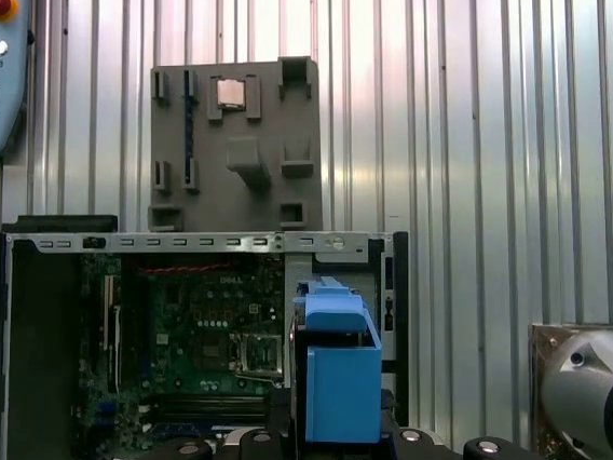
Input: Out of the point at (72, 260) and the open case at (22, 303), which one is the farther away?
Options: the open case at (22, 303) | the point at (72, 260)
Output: the point at (72, 260)
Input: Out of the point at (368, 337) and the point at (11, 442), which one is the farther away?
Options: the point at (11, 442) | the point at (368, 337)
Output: the point at (11, 442)
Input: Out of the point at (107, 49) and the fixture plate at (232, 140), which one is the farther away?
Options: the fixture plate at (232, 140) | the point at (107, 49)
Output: the point at (107, 49)
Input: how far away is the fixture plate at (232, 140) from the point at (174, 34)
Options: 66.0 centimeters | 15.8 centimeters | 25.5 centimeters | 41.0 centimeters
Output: 25.5 centimeters
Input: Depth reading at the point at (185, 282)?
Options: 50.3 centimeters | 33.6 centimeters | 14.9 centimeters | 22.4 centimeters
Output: 50.3 centimeters
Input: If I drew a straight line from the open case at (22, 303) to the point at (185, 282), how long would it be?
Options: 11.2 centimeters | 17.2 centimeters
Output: 17.2 centimeters
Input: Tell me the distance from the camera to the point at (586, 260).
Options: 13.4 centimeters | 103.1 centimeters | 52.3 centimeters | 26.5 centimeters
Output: 52.3 centimeters
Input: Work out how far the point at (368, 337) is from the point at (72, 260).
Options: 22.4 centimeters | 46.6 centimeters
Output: 46.6 centimeters
